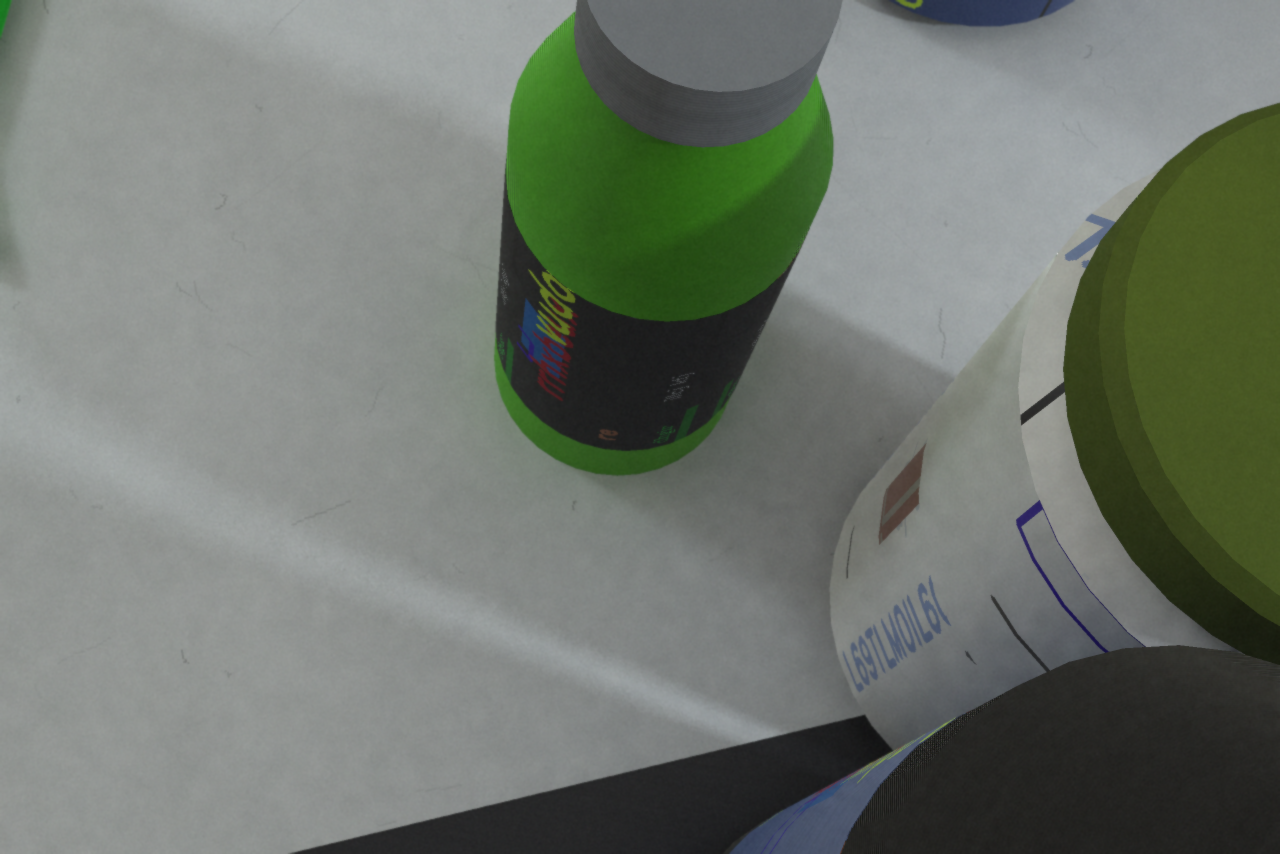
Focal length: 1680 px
What's the depth to the bottle near x=654, y=217? No need to be exact. Answer in a sentence. -> It's about 8 inches away.
What's the depth to pixel x=917, y=752? No need to be exact. Answer in a sentence. -> It's about 7 inches away.
What's the depth to pixel x=298, y=543? No need to be exact. Answer in a sentence. -> It's about 11 inches away.
What's the depth to pixel x=1271, y=628? No need to be exact. Answer in a sentence. -> It's about 7 inches away.
What's the depth to pixel x=1170, y=307? No need to be exact. Answer in a sentence. -> It's about 7 inches away.
What's the depth to pixel x=758, y=88? No need to be exact. Answer in a sentence. -> It's about 7 inches away.
